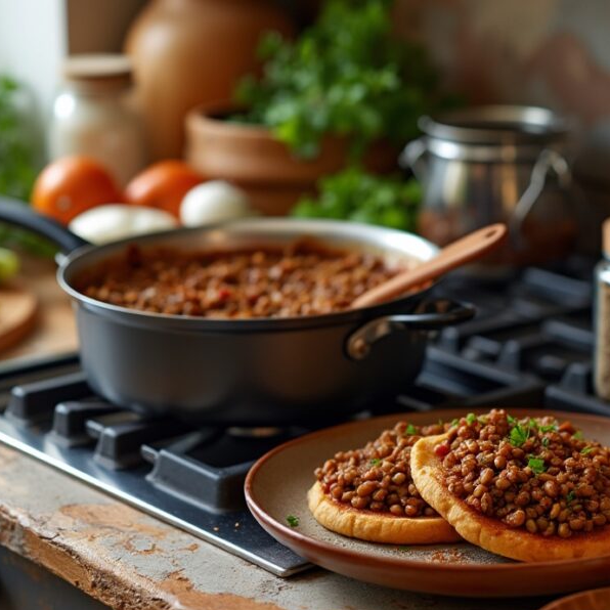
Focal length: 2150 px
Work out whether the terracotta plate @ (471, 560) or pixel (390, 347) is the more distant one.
Between the terracotta plate @ (471, 560) and pixel (390, 347), the greater distance from the camera belongs to pixel (390, 347).

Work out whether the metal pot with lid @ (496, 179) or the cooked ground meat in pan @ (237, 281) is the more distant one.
Between the metal pot with lid @ (496, 179) and the cooked ground meat in pan @ (237, 281), the greater distance from the camera belongs to the metal pot with lid.

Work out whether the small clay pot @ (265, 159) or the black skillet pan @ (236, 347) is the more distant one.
Between the small clay pot @ (265, 159) and the black skillet pan @ (236, 347), the greater distance from the camera belongs to the small clay pot.

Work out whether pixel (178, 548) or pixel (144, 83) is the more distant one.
Between pixel (178, 548) and pixel (144, 83), the greater distance from the camera belongs to pixel (144, 83).

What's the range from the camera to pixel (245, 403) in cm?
By my estimate, pixel (245, 403) is 135 cm from the camera.

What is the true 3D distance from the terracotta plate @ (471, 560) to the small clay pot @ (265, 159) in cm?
The distance separating the terracotta plate @ (471, 560) and the small clay pot @ (265, 159) is roughly 72 cm.

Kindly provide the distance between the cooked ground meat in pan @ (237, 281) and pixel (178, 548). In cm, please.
The segment joining the cooked ground meat in pan @ (237, 281) and pixel (178, 548) has a length of 28 cm.

